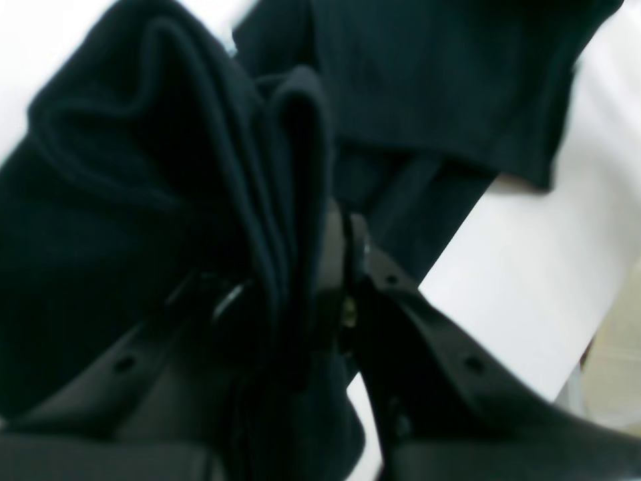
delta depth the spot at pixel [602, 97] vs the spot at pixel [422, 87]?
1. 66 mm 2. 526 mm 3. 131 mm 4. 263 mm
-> 1
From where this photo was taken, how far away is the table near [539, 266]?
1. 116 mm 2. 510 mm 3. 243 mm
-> 3
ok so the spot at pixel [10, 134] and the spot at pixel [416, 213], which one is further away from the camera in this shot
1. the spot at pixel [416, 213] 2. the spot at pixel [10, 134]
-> 1
